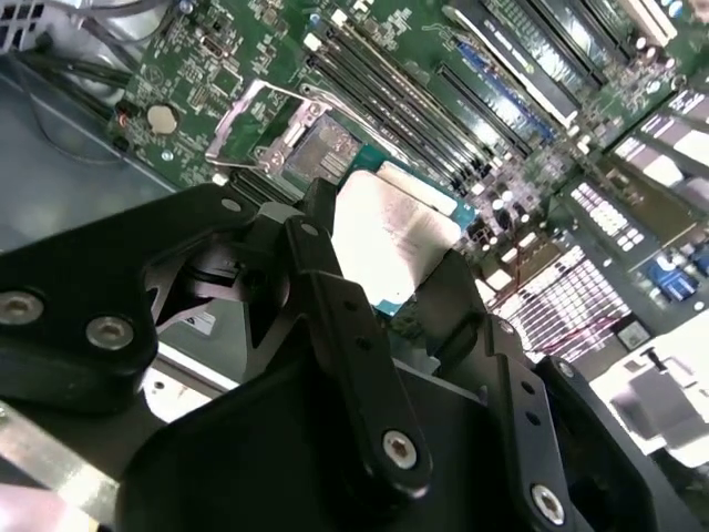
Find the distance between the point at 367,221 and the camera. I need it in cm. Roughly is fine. 15
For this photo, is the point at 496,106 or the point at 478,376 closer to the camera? point at 478,376
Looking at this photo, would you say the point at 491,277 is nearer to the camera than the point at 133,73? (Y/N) N
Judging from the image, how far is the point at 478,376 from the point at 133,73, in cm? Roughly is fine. 30
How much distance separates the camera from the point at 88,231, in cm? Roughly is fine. 8
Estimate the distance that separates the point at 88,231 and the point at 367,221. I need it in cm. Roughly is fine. 9
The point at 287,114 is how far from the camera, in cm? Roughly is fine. 31
